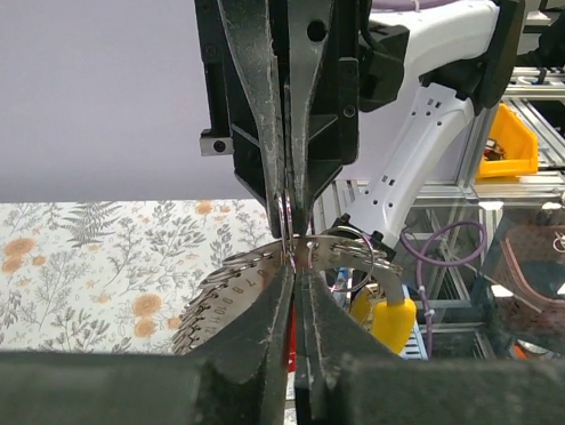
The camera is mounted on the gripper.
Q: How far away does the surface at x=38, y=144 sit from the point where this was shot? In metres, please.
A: That's 0.812 metres.
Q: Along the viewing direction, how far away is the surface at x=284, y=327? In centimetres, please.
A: The surface at x=284, y=327 sits about 9.7 centimetres away.
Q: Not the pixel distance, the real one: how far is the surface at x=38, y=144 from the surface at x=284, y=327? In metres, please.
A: I get 0.851 metres.
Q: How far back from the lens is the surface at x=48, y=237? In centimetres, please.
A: 75.3 centimetres or so.
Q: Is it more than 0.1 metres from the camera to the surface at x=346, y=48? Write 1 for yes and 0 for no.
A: 1
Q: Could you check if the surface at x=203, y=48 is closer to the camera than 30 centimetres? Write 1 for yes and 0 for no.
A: 1
